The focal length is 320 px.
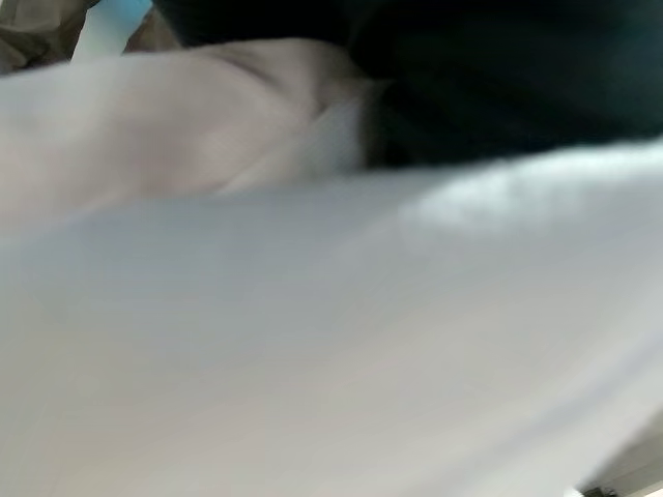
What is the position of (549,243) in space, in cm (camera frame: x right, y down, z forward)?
(3.5, -0.4, 5.4)

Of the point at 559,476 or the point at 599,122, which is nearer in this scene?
the point at 599,122

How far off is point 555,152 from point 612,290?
25 millimetres

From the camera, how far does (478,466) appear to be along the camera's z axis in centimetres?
7.2

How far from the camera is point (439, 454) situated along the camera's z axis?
0.217ft

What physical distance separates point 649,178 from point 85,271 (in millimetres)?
124

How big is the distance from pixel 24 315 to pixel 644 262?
134 mm

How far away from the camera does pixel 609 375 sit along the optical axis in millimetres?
68

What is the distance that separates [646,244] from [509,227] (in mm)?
27

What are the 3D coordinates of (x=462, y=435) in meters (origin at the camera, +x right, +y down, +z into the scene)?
(0.025, 0.034, 0.066)

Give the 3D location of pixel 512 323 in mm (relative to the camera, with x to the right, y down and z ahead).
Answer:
(31, 10, 58)

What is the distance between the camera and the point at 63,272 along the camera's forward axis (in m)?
0.082

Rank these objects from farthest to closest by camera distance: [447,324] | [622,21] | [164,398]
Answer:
[164,398] → [447,324] → [622,21]

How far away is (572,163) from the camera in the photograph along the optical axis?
52 millimetres

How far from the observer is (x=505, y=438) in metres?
0.070

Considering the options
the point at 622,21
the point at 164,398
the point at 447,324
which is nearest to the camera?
the point at 622,21

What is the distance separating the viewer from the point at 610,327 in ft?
0.195

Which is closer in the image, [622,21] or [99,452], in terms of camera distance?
[622,21]

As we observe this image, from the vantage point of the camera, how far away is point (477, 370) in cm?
6.0

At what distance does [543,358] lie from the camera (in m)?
0.060

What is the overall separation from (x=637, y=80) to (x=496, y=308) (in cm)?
3.6

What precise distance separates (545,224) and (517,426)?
44mm

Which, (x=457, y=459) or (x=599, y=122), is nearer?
(x=599, y=122)
